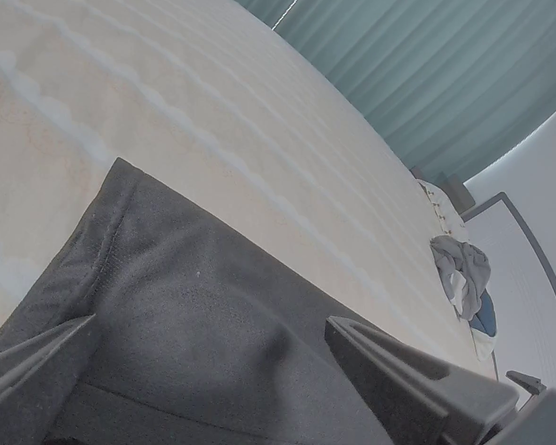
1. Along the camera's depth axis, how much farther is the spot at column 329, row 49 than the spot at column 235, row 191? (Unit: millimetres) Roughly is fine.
1072 mm
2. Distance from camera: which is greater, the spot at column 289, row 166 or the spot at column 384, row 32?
the spot at column 384, row 32
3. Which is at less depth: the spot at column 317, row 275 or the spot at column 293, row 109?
the spot at column 317, row 275
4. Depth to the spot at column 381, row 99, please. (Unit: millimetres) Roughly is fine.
1411 mm
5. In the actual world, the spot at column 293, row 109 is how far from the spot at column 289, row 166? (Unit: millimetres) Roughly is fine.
175 mm
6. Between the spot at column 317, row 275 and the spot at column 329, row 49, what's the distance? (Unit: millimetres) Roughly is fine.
1491 mm
